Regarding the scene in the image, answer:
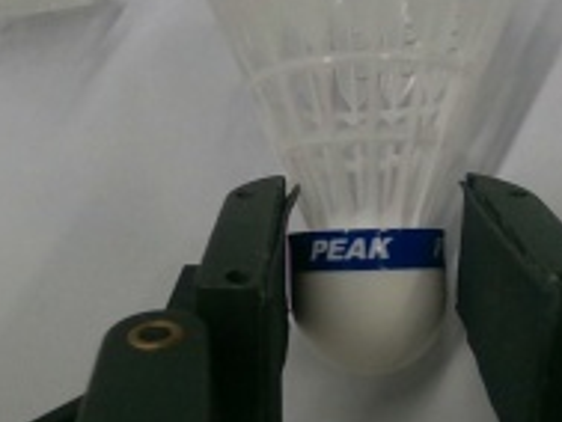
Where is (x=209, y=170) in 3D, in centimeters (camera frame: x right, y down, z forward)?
(-1.5, -0.9, 13.7)

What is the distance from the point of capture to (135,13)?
0.520ft

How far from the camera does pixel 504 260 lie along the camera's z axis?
0.250 ft

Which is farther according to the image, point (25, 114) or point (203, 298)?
point (25, 114)

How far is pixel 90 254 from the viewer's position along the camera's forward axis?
0.457 ft

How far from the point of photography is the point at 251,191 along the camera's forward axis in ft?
0.301

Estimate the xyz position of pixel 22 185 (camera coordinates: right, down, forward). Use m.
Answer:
(-0.060, -0.006, 0.151)

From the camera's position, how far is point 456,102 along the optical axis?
3.23 inches

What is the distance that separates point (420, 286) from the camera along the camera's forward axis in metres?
0.082

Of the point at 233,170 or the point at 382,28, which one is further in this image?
the point at 233,170

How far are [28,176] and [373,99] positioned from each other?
100mm

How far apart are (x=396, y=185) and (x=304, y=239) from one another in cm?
1.4

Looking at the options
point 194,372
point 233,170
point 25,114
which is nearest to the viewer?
point 194,372

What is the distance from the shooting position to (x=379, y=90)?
80 mm

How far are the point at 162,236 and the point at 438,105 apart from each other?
0.073m

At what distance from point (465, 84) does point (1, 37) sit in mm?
134

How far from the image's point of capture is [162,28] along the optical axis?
0.155 metres

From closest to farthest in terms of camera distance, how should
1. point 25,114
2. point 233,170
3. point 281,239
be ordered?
1. point 281,239
2. point 233,170
3. point 25,114

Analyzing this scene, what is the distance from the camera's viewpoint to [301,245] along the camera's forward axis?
3.33 inches

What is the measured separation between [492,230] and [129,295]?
0.080 meters

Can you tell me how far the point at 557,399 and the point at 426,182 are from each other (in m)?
0.030

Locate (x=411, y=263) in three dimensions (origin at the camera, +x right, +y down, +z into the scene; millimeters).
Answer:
(17, 7, 81)

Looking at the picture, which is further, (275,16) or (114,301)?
(114,301)
